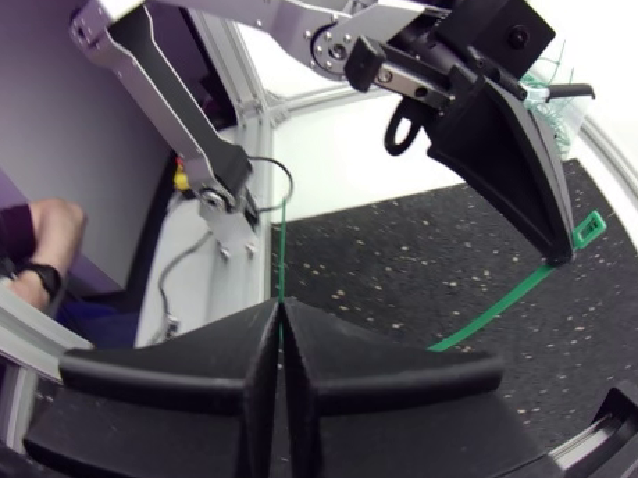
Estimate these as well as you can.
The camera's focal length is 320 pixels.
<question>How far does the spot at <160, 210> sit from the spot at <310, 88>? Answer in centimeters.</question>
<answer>Approx. 141.0 cm.</answer>
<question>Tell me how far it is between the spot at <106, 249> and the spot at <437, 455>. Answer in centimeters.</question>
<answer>Approx. 169.4 cm.</answer>
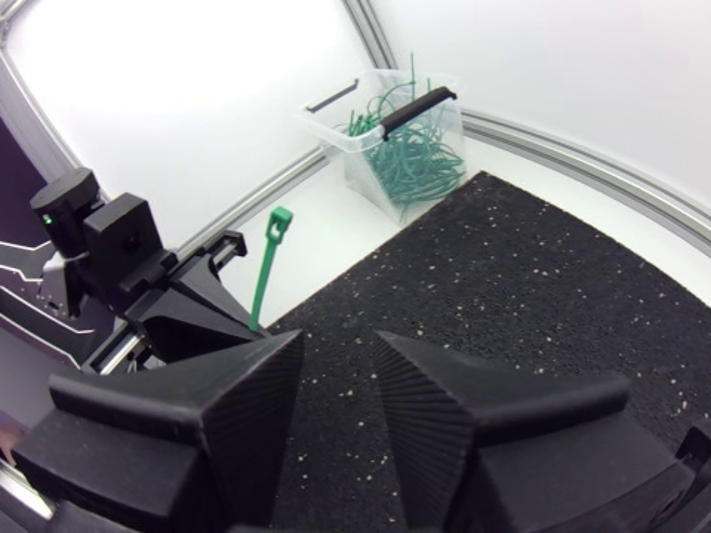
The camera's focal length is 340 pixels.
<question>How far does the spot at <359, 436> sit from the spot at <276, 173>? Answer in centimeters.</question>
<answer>Approx. 61.7 cm.</answer>
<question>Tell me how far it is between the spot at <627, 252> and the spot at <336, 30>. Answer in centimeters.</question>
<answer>Approx. 70.9 cm.</answer>
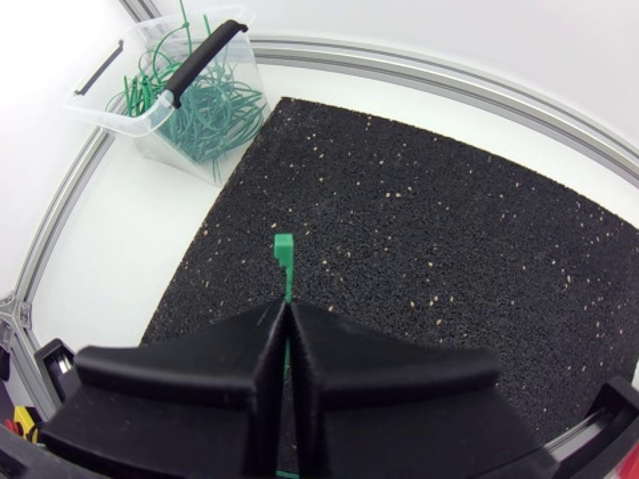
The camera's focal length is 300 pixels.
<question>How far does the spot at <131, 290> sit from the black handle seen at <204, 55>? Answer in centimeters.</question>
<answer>Approx. 32.2 cm.</answer>
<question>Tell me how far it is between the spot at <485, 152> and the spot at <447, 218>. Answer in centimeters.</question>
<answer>Approx. 10.5 cm.</answer>
